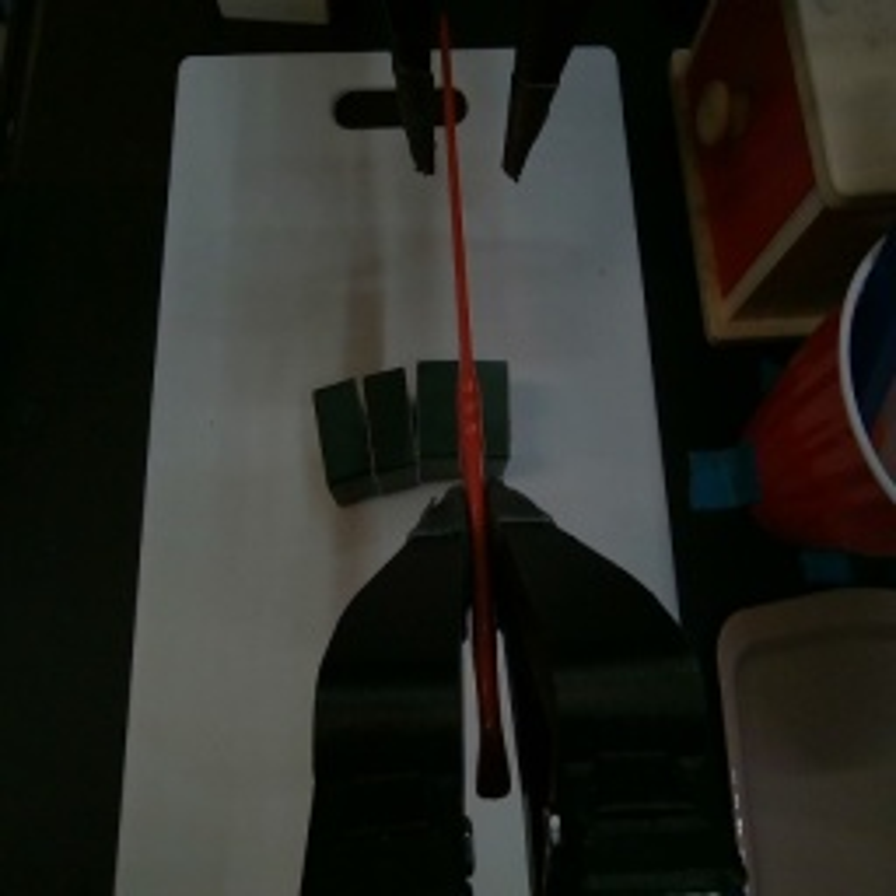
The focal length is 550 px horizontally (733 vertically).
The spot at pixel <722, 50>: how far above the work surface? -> 5.4 cm
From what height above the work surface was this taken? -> 27.9 cm
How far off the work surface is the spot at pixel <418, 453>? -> 3.3 cm
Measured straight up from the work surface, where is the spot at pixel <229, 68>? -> 0.0 cm
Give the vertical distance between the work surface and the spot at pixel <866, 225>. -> 8.6 cm
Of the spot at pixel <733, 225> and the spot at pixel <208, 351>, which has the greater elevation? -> The spot at pixel <733, 225>
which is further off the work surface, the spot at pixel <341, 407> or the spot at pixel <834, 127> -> The spot at pixel <834, 127>
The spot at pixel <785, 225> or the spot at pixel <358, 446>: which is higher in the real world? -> The spot at pixel <785, 225>
